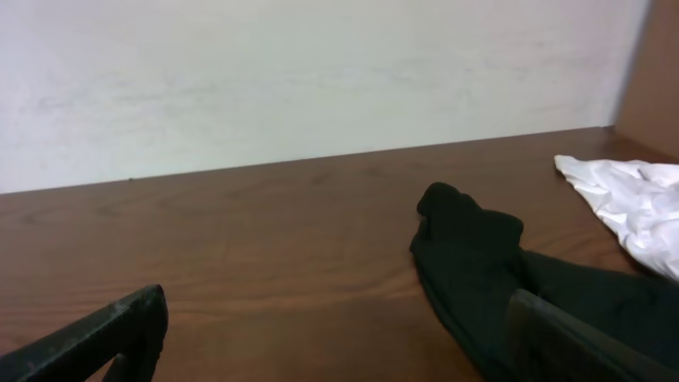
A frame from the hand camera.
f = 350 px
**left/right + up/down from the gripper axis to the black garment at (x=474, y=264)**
It's 12.3 cm right and 11.8 cm down in the gripper's frame.

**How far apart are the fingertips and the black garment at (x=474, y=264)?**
Distance is 24.9 cm.

